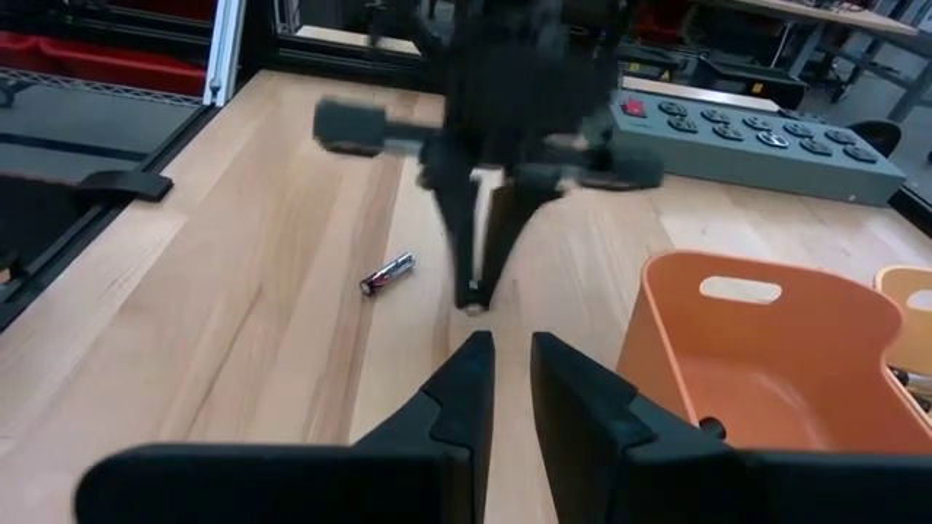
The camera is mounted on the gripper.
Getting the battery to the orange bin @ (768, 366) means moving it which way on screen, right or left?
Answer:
right
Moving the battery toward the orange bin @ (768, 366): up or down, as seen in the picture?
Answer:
down
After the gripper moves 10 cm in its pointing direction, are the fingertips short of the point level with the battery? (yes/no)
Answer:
yes
